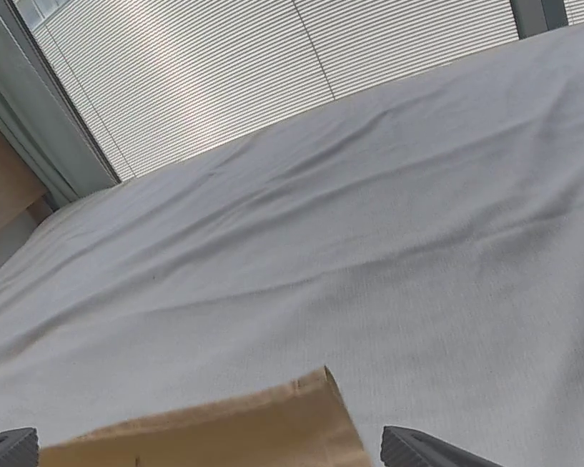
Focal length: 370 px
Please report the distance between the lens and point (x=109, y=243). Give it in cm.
Around 64.2 centimeters.

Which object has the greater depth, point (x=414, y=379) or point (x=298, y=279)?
Point (x=298, y=279) is further.

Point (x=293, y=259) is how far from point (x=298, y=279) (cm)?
~3.5 centimeters

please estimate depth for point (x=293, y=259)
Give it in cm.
The camera is 38.5 centimeters from point (x=293, y=259).

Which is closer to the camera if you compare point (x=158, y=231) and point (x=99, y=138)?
Point (x=158, y=231) is closer to the camera.

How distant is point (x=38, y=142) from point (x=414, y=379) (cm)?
It comes to 124.0 centimeters.

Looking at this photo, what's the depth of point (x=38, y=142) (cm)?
Roughly 99.8 centimeters from the viewpoint.

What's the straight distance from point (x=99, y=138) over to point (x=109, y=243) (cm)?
Estimated: 65.9 centimeters.

